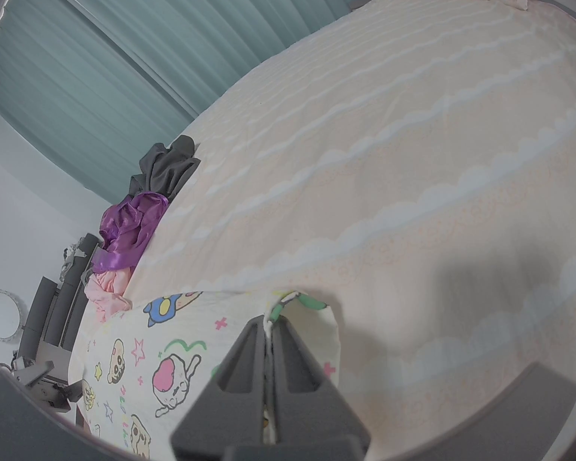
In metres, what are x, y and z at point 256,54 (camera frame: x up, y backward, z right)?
(1.168, -0.982, -0.178)

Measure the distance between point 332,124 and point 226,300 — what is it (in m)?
0.193

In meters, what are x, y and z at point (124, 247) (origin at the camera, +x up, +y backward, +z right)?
(-0.034, -0.270, -0.287)

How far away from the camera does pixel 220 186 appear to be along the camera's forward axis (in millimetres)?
259

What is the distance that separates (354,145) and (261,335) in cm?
15.8

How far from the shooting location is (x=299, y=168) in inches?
7.15

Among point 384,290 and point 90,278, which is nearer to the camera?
point 384,290

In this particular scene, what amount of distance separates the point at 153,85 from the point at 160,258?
151.5 centimetres

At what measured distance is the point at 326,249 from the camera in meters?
0.125

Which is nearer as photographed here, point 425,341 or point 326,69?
point 425,341

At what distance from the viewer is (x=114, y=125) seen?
109.4cm

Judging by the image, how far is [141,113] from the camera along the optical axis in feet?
3.618

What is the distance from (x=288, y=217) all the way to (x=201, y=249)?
11.2cm

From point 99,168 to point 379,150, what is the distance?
2.366 m

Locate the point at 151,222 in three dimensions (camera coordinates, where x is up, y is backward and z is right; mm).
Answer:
(13, -306, -252)

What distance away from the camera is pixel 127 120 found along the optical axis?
110.5 centimetres

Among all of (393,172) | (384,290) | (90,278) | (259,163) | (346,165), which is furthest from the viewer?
(90,278)

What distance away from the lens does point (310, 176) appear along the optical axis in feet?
0.549

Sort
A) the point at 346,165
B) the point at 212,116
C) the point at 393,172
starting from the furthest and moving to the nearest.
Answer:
the point at 212,116, the point at 346,165, the point at 393,172

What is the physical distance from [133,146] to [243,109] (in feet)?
5.186

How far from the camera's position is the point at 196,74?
100.0 centimetres

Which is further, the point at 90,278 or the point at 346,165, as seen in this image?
the point at 90,278

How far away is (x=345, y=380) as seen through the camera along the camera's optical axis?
8.1cm
